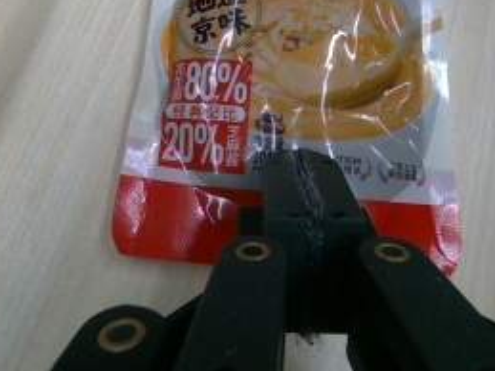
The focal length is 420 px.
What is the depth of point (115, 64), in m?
0.121
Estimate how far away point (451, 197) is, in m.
0.119
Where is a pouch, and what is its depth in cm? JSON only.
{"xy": [295, 73], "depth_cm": 11.1}
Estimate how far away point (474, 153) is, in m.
0.131
